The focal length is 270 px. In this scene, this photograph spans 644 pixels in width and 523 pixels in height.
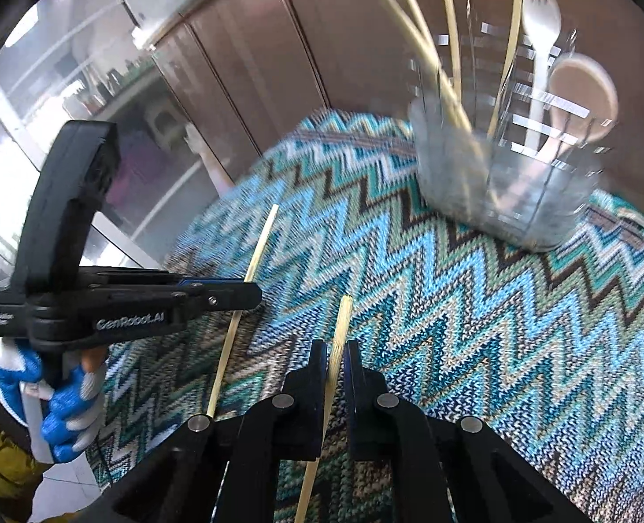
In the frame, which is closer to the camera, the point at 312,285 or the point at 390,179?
the point at 312,285

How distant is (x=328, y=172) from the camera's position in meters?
0.28

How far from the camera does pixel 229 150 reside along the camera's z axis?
0.69 meters

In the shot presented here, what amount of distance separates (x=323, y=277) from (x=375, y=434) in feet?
0.51

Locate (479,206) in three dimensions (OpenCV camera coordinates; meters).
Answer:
(0.117, -0.043, 0.175)

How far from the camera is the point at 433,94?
14.6 cm

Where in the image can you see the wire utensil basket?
(505,197)

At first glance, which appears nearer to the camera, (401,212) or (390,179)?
(401,212)

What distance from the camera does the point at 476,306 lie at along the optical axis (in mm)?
164

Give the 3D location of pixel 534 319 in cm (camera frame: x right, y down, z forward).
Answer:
(14.8, 3.8, 14.3)

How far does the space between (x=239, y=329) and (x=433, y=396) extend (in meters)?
0.16

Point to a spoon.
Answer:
[583, 95]

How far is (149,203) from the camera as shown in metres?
0.89

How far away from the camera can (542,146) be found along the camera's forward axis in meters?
0.12

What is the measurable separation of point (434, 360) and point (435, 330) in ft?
0.07

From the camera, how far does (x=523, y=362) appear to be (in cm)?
13.2

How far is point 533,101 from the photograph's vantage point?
0.382 feet

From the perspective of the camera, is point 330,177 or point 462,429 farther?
point 330,177

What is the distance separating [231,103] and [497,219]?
55.9 cm

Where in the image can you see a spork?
(540, 21)
